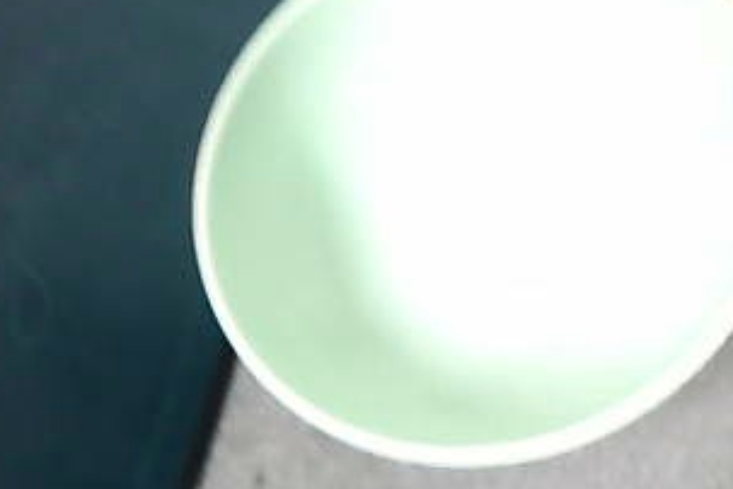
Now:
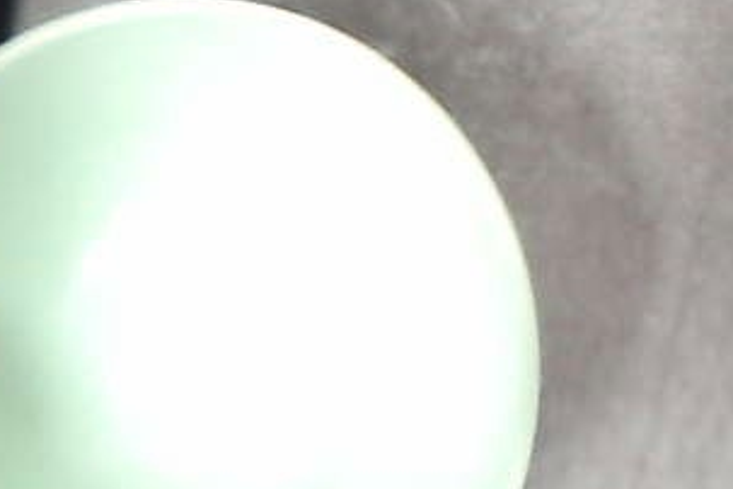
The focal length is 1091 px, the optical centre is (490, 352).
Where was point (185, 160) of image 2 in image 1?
[478, 75]
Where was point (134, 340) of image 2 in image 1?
[418, 214]
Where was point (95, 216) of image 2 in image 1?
[400, 115]
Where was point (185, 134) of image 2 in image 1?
[485, 48]
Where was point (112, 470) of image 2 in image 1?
[389, 314]
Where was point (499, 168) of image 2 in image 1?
out of view
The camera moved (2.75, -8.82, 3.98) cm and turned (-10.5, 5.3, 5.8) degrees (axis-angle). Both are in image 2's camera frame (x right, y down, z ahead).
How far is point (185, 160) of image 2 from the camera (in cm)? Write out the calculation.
Same point in image 1: (478, 75)
Lens distortion: small
Without the rotation = (478, 75) rotated by (10.5, -5.3, -5.8) degrees = (332, -145)
Disparity in y = -145 - 160 = -305 px
Pixels from centre = -145 - 352 = -497 px
Depth = (focal length × move down - pixels from centre × move ahead) / disparity = (1091 × (-8.82) - (-497) × 3.98) / (-305) = (-9622.62 - (-1978.06)) / (-305) = -7644.56 / (-305) = 25.1 cm
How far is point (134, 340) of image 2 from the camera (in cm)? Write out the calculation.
Same point in image 1: (418, 214)
Lens distortion: small
Without the rotation = (418, 214) rotated by (10.5, -5.3, -5.8) degrees = (286, 15)
Disparity in y = 15 - 340 = -325 px
Pixels from centre = 15 - 352 = -337 px
Depth = (focal length × move down - pixels from centre × move ahead) / disparity = (1091 × (-8.82) - (-337) × 3.98) / (-325) = (-9622.62 - (-1341.26)) / (-325) = -8281.36 / (-325) = 25.5 cm
